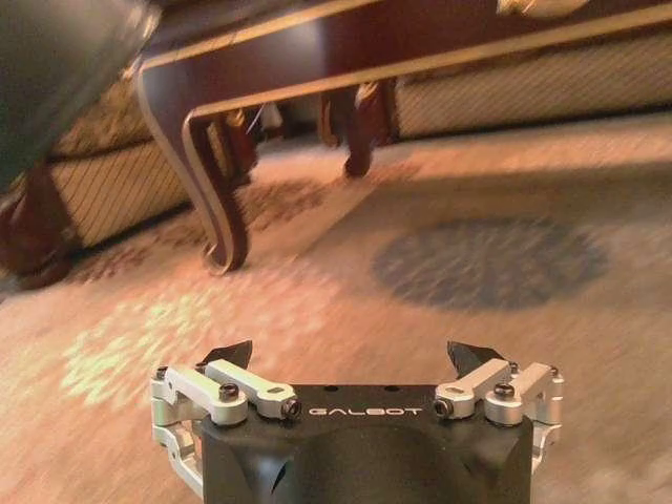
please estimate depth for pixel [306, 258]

Depth: 81.8 cm.

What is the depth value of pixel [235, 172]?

156.8 cm.

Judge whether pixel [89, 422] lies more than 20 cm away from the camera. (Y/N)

Y

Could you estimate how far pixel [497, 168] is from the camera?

It's about 115.4 cm away.

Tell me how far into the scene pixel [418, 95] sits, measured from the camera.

Close to 165.8 cm.

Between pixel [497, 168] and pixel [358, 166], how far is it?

About 43.7 cm, straight-line.

